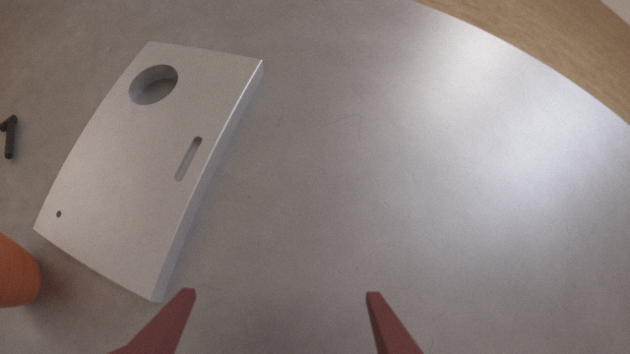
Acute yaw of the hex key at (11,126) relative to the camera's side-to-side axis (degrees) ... 61
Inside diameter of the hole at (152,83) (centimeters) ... 4
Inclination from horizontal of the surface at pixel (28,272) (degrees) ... 79
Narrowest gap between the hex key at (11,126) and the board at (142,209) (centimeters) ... 9
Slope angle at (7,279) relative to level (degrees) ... 85
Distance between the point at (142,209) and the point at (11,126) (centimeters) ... 19
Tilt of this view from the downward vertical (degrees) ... 26
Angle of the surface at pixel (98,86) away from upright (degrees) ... 90
